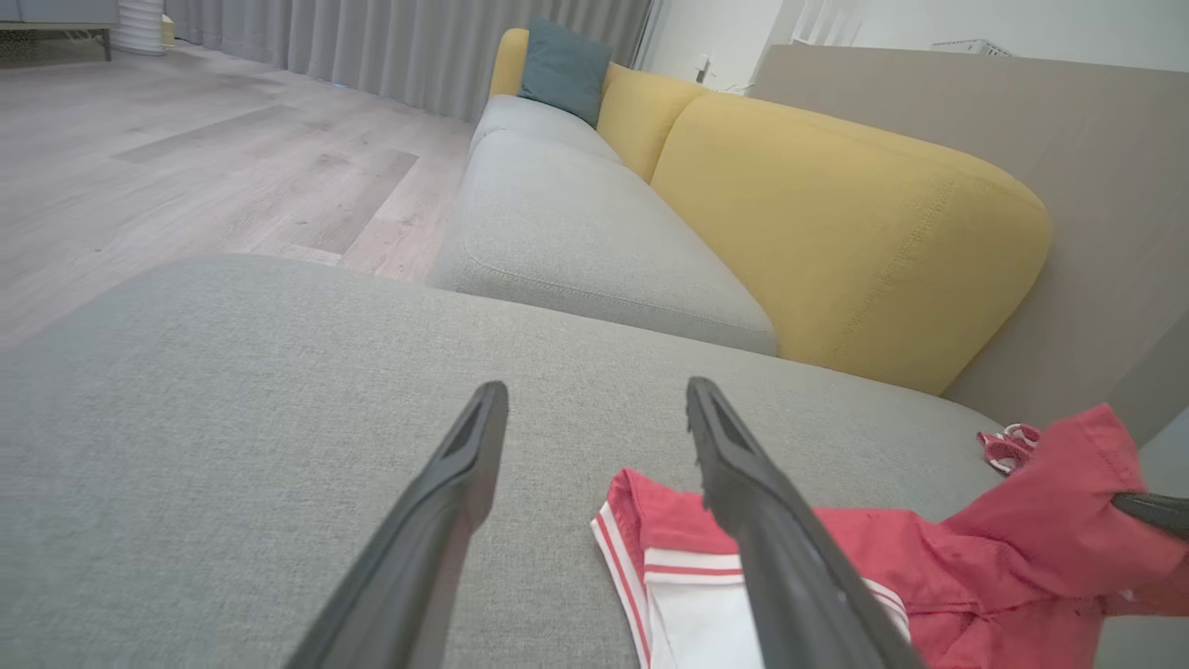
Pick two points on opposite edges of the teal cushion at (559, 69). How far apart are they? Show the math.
True span ≈ 43.5 cm
Endpoints: (526, 55), (602, 87)
Span in pixels = √((602 - 526)² + (87 - 55)²) = 82 px
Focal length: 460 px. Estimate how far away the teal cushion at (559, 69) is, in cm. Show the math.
Depth = focal length · true span / span in pixels = 460 · 43.5 / 82 = 244.0 cm
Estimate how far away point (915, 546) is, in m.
0.28
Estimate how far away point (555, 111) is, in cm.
234.9
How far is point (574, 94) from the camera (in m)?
2.47
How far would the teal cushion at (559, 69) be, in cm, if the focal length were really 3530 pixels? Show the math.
Depth = focal length · true span / span in pixels = 3530 · 43.5 / 82 = 1872.6 cm
